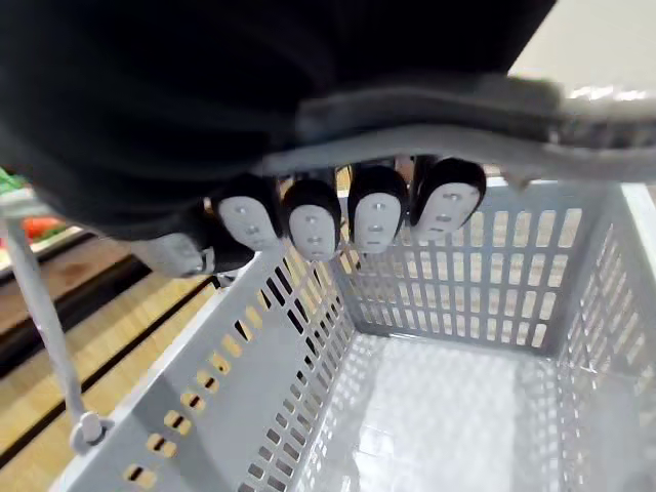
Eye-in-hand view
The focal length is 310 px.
Measured from the camera, the farther of the spot at (304, 459) and the spot at (304, 236) is the spot at (304, 459).
Measured point to point, the spot at (519, 256) and the spot at (245, 273) are 207mm apart.
The spot at (507, 461) appears at a camera distance of 241mm.
The camera sees the spot at (329, 285) at a depth of 331mm.
Out of the spot at (519, 256) and the spot at (561, 215), the one further from the camera is the spot at (519, 256).
